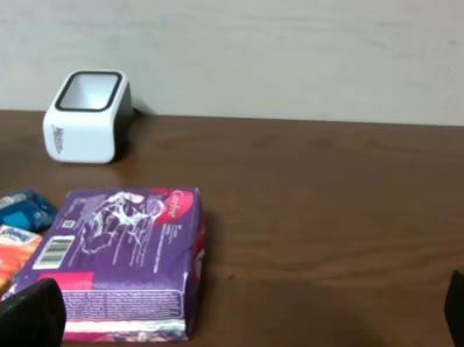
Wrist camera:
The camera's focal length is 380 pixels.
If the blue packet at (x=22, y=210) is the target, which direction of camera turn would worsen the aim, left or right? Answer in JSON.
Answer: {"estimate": "right"}
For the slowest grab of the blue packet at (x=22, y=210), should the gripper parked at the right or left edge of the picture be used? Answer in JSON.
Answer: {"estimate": "right"}
